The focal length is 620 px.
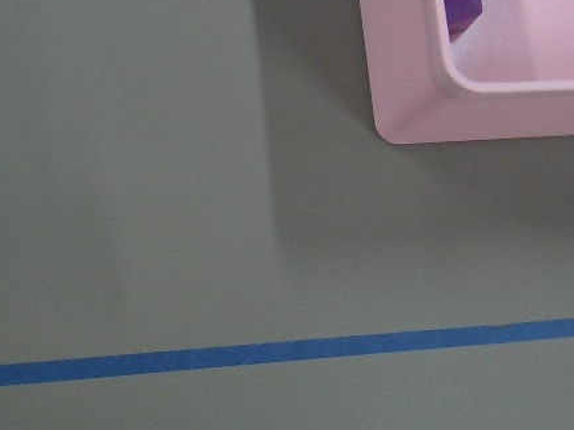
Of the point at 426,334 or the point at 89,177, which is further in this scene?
the point at 426,334

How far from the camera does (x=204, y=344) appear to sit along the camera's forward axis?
0.30 metres

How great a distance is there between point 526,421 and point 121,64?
0.28 m

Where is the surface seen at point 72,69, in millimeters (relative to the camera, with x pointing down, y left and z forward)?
(-74, 109, 315)

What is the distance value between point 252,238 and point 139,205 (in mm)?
60

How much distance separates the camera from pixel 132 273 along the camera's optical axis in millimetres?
303

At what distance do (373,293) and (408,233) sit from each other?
38 mm

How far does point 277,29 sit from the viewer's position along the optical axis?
34.0cm

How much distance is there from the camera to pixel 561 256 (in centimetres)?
34.9

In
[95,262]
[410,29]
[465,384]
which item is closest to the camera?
[410,29]

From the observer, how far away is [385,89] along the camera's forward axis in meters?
0.32

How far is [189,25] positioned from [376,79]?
102mm

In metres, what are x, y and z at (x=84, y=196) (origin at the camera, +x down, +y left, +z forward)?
(-0.009, 0.100, 0.305)

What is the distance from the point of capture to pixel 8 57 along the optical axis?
30.9 cm

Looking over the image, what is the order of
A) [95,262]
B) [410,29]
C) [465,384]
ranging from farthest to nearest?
[465,384]
[95,262]
[410,29]

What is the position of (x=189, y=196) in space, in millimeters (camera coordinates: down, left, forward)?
(-9, 50, 315)

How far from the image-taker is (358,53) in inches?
13.65

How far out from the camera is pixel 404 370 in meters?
0.32

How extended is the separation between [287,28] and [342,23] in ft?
0.10

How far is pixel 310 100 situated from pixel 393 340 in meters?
0.14

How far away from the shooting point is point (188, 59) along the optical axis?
327 mm

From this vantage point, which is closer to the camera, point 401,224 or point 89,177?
point 89,177
